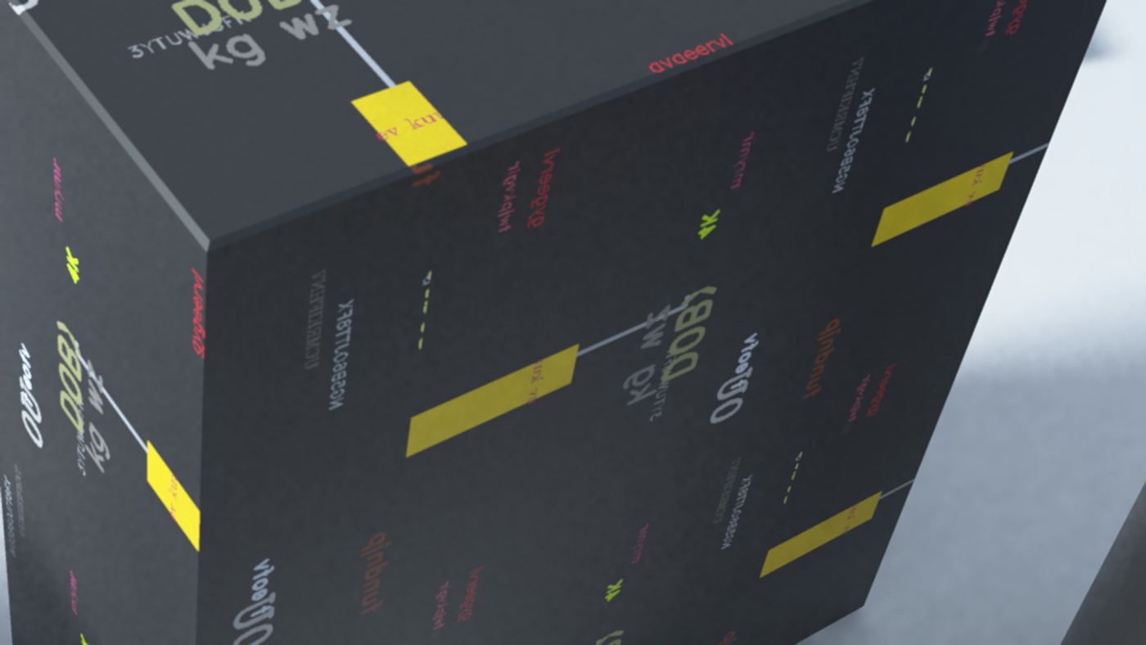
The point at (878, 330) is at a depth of 0.377m.
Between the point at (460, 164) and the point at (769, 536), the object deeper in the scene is the point at (769, 536).
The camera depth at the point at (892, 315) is 0.377m.
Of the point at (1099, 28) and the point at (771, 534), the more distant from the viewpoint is the point at (1099, 28).
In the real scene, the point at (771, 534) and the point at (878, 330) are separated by 0.052m, point to point.
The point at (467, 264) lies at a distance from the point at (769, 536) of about 0.139m.
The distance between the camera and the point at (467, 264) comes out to 0.288m.
